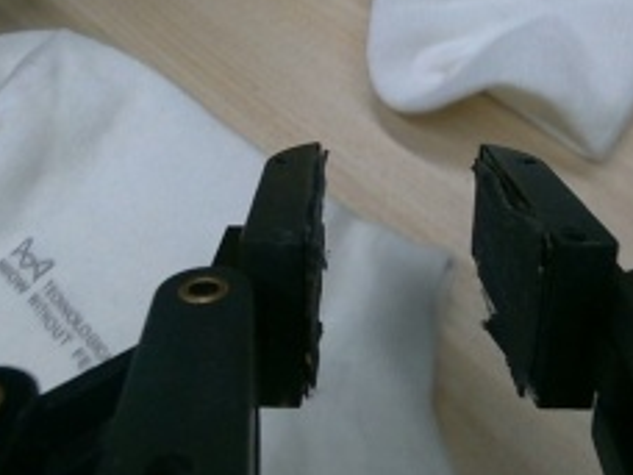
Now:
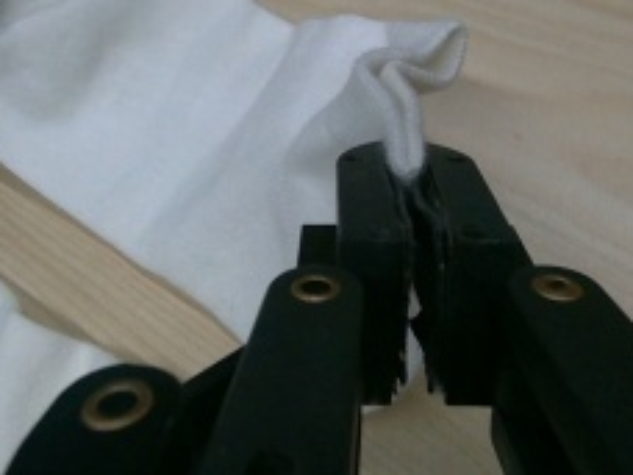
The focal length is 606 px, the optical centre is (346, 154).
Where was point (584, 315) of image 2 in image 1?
on the gripper
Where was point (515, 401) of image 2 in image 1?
on the gripper
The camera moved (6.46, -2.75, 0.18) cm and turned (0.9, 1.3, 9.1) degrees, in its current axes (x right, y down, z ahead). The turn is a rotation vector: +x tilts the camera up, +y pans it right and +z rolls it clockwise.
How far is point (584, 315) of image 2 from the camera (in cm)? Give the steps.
In image 1: it moves with the camera, so can't triangulate
Estimated depth ≈ 6.6 cm
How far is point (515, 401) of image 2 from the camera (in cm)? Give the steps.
In image 1: it moves with the camera, so can't triangulate
Estimated depth ≈ 7.0 cm
